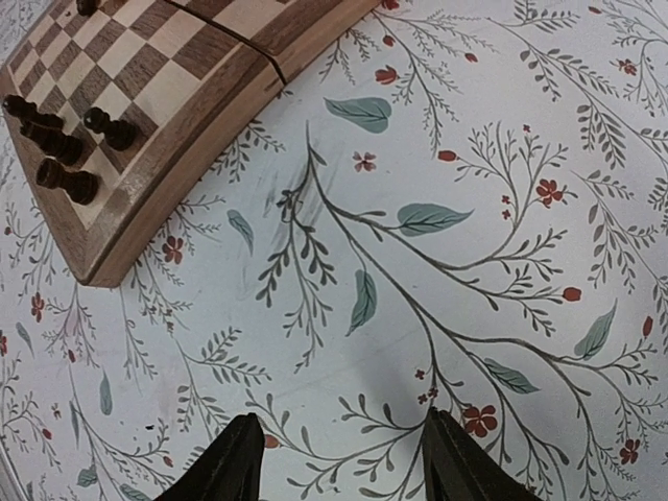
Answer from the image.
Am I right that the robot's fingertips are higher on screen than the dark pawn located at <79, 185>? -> No.
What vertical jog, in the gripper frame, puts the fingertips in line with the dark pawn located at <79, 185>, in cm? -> Move the gripper 5.5 centimetres up.
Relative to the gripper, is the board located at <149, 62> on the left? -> yes
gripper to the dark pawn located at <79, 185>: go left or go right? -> I'm going with left.
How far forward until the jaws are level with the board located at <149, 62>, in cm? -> 12.5 centimetres or so.
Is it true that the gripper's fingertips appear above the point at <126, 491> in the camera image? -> Yes.
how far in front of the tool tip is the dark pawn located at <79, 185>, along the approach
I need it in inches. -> 3.1 inches ahead.
